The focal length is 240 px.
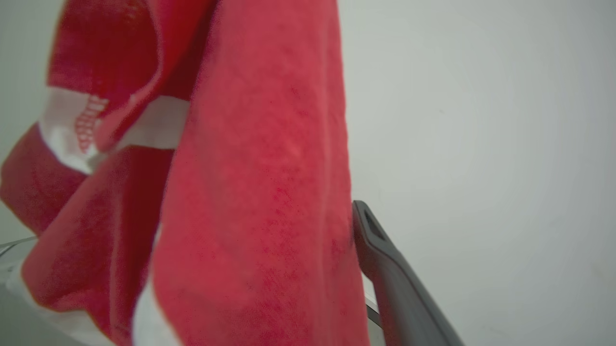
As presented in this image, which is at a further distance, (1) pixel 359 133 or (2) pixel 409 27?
(1) pixel 359 133

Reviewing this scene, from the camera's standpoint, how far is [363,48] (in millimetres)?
568

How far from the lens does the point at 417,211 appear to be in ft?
1.908

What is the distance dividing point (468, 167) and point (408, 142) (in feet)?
0.455

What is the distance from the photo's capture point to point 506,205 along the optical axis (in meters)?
0.462

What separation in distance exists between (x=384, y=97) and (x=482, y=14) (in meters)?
0.229

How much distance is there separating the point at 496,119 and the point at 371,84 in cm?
28.0

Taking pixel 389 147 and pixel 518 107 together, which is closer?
pixel 518 107

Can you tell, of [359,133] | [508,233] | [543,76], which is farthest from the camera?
[359,133]

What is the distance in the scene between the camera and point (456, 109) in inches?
18.88

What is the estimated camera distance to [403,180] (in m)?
0.585

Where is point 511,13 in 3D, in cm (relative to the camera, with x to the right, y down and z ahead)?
(36.3, -31.6, 38.8)

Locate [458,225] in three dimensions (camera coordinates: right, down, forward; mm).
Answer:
(348, 79, 528)

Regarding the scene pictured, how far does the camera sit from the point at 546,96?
38.7 cm

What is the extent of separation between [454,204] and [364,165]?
0.776ft

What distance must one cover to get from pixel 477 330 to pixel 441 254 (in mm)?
207

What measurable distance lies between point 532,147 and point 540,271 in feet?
0.822

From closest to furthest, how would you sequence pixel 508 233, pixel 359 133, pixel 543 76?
pixel 543 76, pixel 508 233, pixel 359 133

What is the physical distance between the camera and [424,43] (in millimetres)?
485

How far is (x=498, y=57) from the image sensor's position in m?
0.416

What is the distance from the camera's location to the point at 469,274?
536 millimetres

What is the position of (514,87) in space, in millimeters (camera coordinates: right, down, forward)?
(382, -192, 413)
